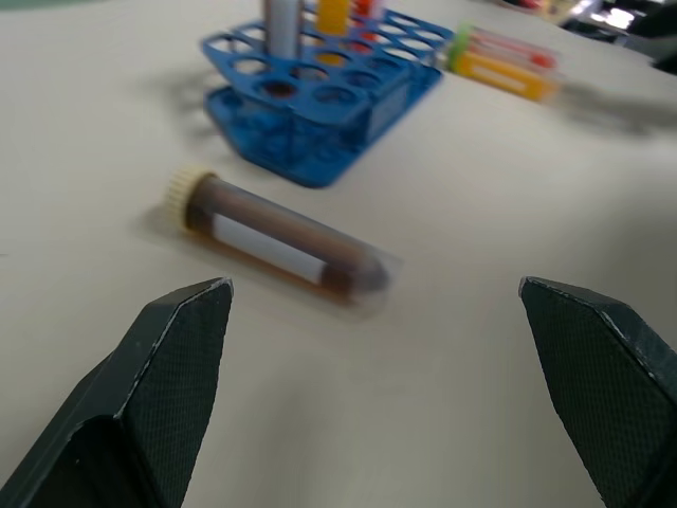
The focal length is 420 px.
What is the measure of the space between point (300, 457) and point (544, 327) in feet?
0.310

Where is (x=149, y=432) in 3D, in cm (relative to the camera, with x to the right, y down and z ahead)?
(-2.8, 2.6, 6.1)

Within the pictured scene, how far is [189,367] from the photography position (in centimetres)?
7.5

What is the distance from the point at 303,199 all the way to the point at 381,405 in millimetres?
133

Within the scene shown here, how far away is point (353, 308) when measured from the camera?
198 millimetres

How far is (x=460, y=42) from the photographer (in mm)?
421

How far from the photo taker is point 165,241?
208 millimetres

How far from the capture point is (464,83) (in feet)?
1.377

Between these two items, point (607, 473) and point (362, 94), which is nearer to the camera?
point (607, 473)

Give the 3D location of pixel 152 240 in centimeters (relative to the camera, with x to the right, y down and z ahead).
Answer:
(-9.2, -0.7, 20.7)

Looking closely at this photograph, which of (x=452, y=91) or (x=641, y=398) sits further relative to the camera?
(x=452, y=91)

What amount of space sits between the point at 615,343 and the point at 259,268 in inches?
6.42

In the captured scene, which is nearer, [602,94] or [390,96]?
[390,96]

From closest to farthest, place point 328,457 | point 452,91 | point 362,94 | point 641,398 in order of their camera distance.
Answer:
point 641,398, point 328,457, point 362,94, point 452,91

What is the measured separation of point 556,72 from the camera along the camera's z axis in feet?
1.605

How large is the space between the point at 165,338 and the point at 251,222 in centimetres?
13.2

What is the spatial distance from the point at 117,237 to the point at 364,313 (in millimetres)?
127

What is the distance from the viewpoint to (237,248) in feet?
0.663

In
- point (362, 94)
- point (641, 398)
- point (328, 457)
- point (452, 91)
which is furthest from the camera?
point (452, 91)

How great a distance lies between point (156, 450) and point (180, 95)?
1.010 feet

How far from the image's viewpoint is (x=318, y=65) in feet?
0.933

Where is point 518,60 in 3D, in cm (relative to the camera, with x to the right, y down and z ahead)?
(18.7, -20.2, 42.7)

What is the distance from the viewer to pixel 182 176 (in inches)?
7.98
